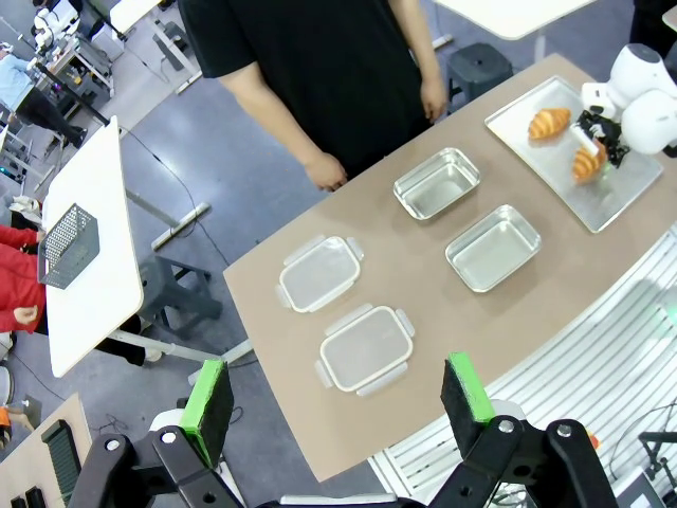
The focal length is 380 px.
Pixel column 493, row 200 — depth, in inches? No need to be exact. about 33 in
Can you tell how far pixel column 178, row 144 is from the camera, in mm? about 2766 mm
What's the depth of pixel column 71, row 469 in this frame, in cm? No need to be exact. about 92 cm
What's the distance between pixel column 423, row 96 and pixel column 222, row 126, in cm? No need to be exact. about 208 cm
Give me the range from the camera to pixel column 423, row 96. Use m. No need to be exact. about 0.96 m
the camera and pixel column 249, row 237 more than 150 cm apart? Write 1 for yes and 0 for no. 1
